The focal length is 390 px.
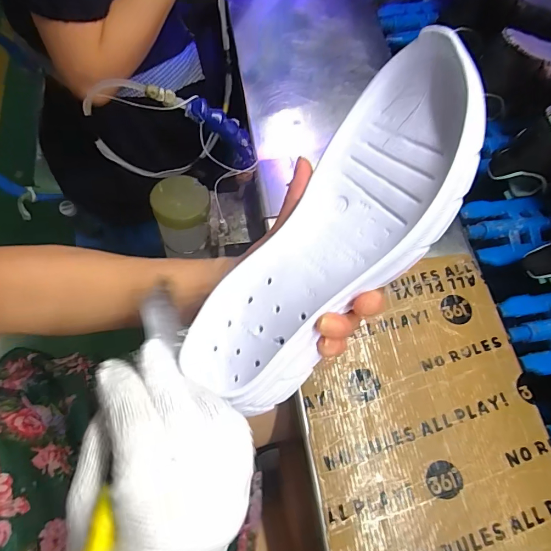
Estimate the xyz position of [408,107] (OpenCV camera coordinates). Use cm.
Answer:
(8.6, -10.9, 25.3)

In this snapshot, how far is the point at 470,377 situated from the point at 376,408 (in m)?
0.103

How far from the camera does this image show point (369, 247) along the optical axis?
253 mm

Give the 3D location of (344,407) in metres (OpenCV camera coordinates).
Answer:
(0.068, 0.130, 0.386)

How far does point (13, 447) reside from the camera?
0.342 m

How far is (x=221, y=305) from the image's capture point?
0.287m

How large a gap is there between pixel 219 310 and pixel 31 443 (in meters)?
0.231

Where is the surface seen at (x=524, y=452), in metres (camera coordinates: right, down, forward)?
(0.236, 0.168, 0.371)

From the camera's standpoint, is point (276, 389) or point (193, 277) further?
point (193, 277)

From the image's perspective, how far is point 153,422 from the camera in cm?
18.5

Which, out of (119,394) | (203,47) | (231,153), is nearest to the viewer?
(119,394)

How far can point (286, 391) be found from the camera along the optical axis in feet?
0.851

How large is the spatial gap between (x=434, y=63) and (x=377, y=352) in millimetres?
271

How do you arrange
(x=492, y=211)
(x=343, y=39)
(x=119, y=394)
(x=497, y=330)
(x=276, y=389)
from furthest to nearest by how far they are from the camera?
1. (x=343, y=39)
2. (x=492, y=211)
3. (x=497, y=330)
4. (x=276, y=389)
5. (x=119, y=394)

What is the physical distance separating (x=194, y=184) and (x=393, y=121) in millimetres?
312

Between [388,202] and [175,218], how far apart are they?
300 millimetres

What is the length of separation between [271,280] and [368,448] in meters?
0.204

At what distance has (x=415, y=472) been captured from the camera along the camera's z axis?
0.364 meters

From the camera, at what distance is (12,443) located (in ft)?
1.129

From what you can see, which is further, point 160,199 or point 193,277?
point 160,199

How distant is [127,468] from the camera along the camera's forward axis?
17.0 centimetres

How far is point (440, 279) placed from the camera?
17.33 inches

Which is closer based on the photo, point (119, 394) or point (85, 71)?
point (119, 394)
